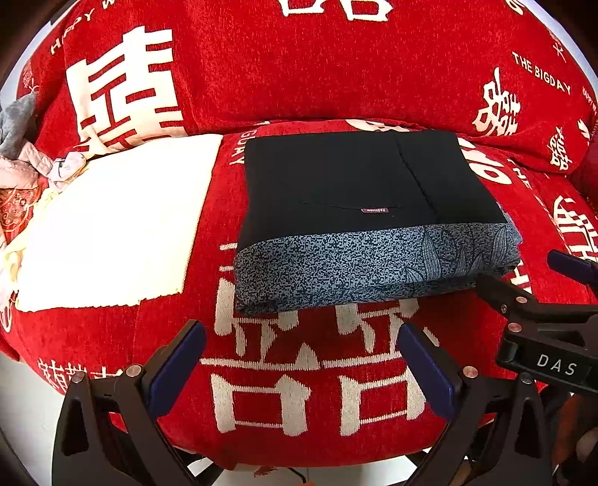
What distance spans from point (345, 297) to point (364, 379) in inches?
2.94

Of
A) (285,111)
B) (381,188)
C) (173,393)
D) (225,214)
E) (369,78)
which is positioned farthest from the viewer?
(285,111)

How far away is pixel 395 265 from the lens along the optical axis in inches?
5.90

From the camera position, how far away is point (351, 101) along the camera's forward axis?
0.36m

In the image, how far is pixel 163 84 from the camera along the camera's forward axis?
299 millimetres

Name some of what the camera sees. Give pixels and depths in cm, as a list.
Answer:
- red sofa cushion (299, 374): 17.2 cm

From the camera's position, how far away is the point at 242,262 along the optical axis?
0.16 metres

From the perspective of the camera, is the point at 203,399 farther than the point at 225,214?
No

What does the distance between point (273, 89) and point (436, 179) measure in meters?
0.32

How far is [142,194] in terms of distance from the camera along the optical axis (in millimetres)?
297

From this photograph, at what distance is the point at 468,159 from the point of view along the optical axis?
338 mm

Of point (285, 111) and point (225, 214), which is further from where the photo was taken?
point (285, 111)

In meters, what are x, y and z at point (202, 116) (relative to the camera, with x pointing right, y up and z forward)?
(-0.199, 0.272, 0.367)

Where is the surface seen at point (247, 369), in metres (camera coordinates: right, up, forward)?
(-0.046, -0.098, 0.175)

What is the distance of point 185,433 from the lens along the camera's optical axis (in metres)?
0.15

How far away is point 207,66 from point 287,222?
0.39 metres

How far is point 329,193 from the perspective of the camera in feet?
0.62

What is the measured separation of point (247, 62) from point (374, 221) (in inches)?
14.22
